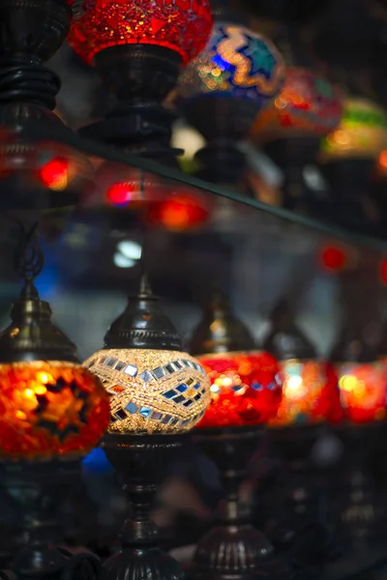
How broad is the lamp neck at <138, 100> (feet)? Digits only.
0.3
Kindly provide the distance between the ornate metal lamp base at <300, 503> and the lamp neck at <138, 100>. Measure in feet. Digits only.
1.8
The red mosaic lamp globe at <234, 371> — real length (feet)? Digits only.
0.4
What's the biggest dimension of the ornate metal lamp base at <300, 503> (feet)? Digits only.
0.5
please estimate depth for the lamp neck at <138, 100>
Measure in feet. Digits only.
4.3
